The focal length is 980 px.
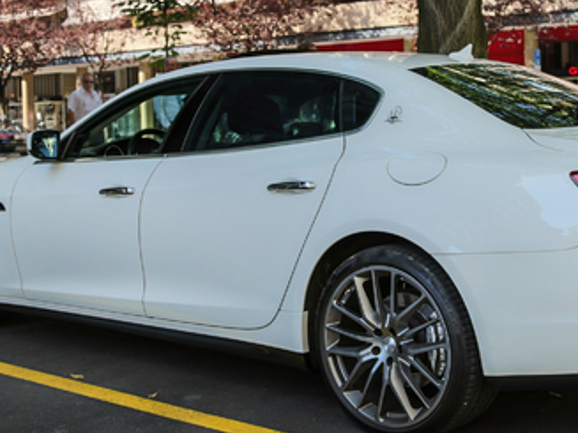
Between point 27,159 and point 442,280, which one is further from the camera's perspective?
point 27,159

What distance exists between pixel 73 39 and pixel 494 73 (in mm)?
43117

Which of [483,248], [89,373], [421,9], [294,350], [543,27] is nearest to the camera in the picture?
[483,248]

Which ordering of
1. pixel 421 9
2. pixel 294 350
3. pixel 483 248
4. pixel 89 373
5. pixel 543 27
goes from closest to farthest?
pixel 483 248 < pixel 294 350 < pixel 89 373 < pixel 421 9 < pixel 543 27

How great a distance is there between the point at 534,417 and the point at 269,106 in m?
1.74

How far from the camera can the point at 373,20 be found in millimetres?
37197

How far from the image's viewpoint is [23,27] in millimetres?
45671

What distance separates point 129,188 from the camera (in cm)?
474

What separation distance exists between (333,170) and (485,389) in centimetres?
104

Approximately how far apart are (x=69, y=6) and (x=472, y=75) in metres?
45.4

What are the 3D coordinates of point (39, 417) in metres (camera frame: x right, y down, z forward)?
(-1.05, 0.84, 4.25)

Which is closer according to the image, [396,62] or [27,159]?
[396,62]

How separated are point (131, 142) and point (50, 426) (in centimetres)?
153

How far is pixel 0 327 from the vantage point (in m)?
6.07

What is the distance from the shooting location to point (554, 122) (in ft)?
12.6

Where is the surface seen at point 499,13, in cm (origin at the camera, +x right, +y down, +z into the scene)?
(702, -677, 3216)

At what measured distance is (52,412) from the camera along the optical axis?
14.2ft

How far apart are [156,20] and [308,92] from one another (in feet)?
46.2

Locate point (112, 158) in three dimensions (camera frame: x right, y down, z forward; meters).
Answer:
(-0.89, -0.30, 5.00)

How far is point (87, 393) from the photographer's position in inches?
181

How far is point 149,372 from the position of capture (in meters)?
4.94

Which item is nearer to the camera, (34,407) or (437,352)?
(437,352)

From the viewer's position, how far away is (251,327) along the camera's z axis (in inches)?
166
